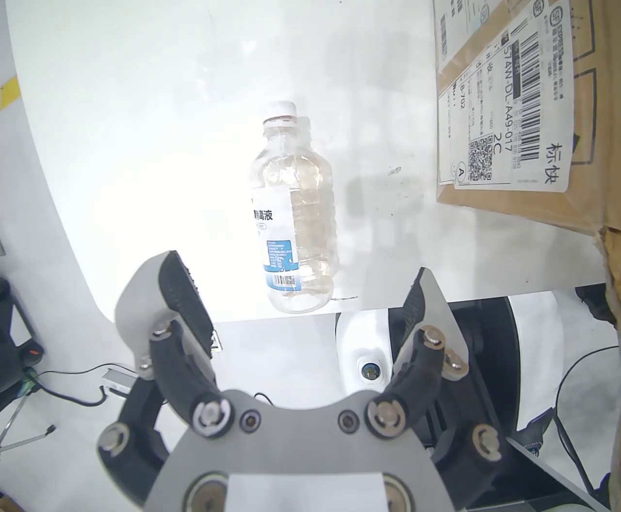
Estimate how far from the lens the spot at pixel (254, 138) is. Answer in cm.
23.3 centimetres
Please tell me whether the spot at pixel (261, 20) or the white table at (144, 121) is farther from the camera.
the white table at (144, 121)
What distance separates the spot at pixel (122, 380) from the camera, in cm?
117.5 centimetres
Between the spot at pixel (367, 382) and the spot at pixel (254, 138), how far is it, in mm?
609 millimetres
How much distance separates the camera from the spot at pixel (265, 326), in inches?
38.8 inches
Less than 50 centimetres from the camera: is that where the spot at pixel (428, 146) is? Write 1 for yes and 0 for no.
1
